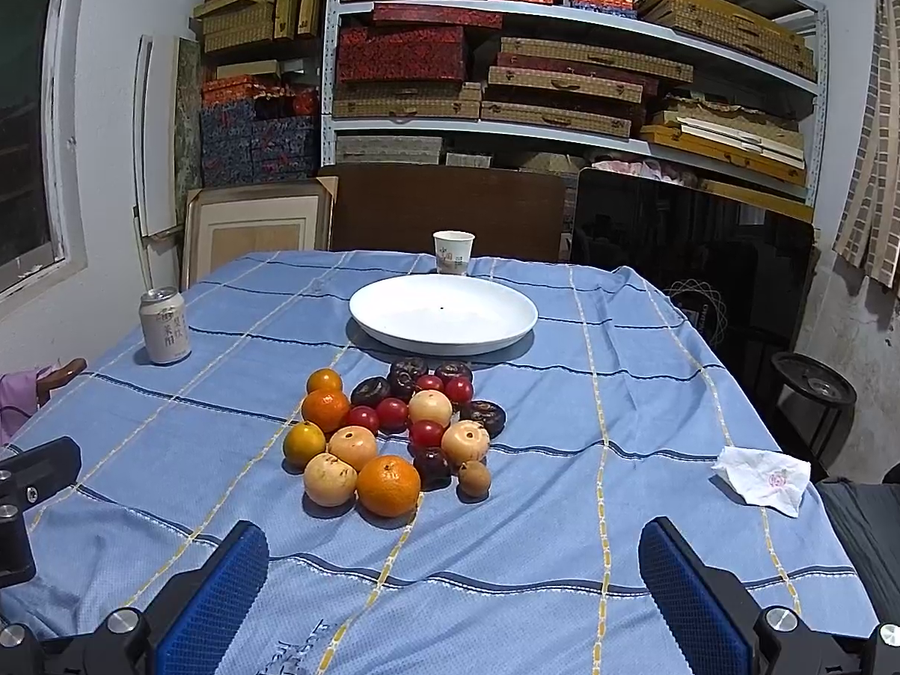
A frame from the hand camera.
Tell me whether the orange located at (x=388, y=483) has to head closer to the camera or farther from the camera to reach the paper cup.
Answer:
Farther
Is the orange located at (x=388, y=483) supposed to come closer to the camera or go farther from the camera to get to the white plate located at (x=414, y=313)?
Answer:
Farther
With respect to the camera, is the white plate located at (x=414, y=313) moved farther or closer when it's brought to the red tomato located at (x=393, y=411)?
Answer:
Closer
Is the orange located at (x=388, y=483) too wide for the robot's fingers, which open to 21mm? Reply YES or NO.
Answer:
YES
